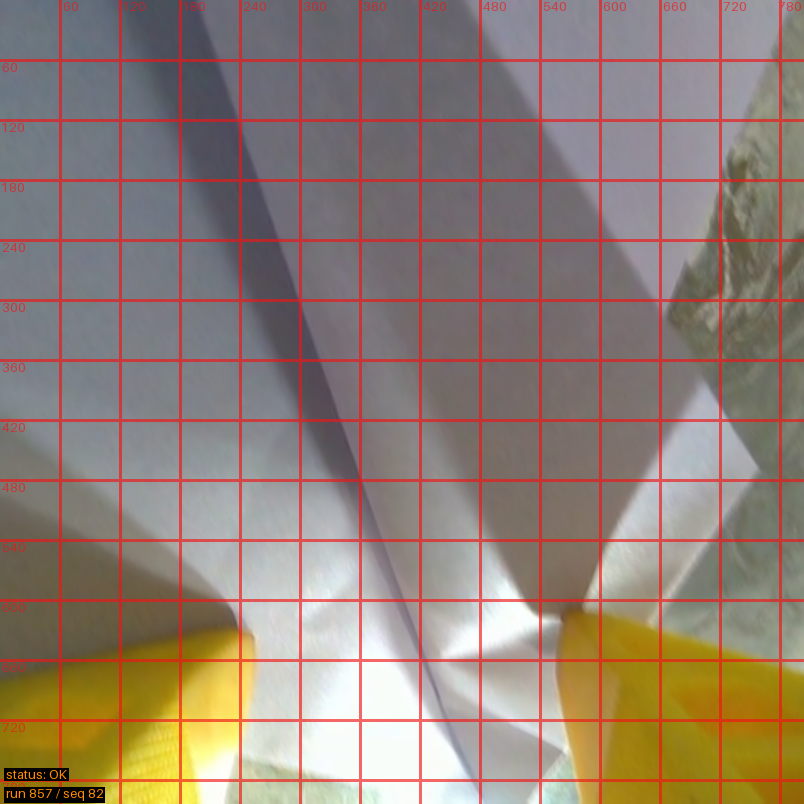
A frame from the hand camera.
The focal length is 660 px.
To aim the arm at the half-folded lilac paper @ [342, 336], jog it 0.6 centimeters to the left and 4.7 centimeters up.
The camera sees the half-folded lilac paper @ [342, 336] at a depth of 7.3 centimeters.
